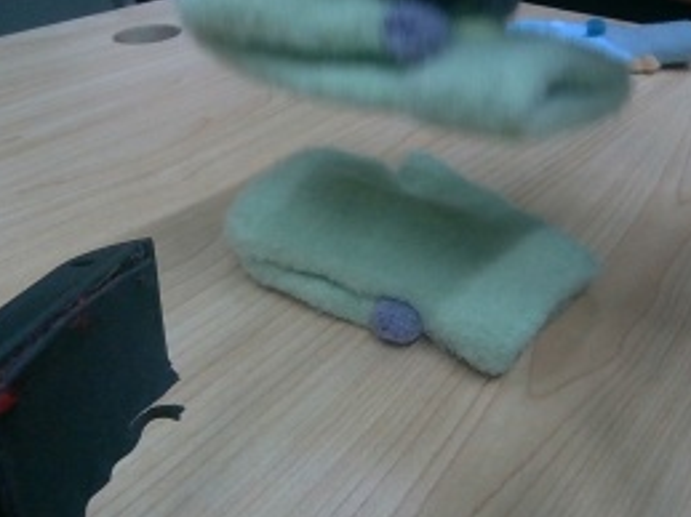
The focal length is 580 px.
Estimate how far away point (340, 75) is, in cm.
14.5
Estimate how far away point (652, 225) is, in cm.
22.8
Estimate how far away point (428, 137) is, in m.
0.290
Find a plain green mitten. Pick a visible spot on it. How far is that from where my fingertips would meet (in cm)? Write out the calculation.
Where the fingertips would meet: pixel (436, 284), depth ≈ 11.4 cm
Plain green mitten: pixel (372, 238), depth ≈ 18.5 cm
Ahead = object depth − fingertip depth = 18.5 − 11.4 = 7.1 cm
Right of the fingertips ≈ -1.4 cm
Down from the fingertips ≈ -1.0 cm
Distance = √(ahead² + right² + down²) = √(7.1² + (-1.4)² + (-1.0)²) = 7.3 cm
